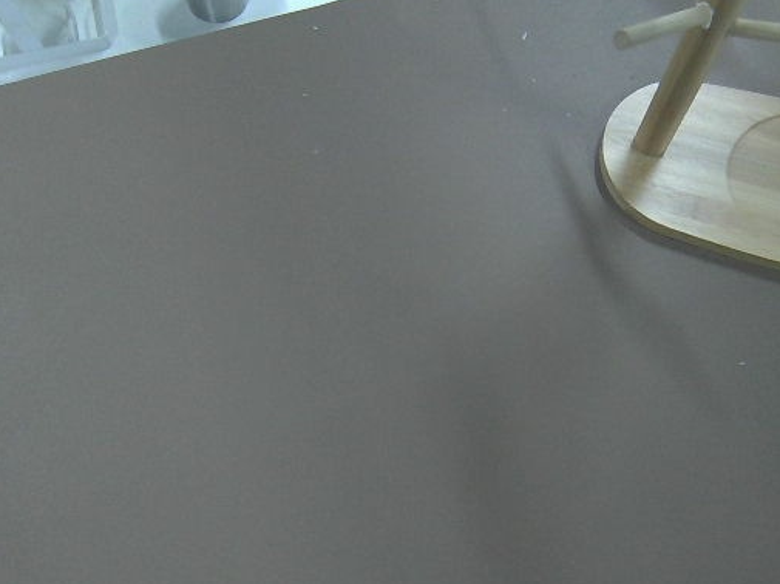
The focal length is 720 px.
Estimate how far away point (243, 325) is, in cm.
47.0
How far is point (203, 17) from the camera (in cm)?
67.2
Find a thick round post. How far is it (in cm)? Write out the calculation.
Position in the image: (691, 64)
Edge pixels: (673, 57), (706, 75)
Span in pixels = √((706 − 673)² + (75 − 57)²) = 38 px
True span ≈ 2.2 cm
Distance from the camera = focal length × true span / span in pixels = 720 × 2.2 / 38 = 41.7 cm
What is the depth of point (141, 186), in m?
0.501
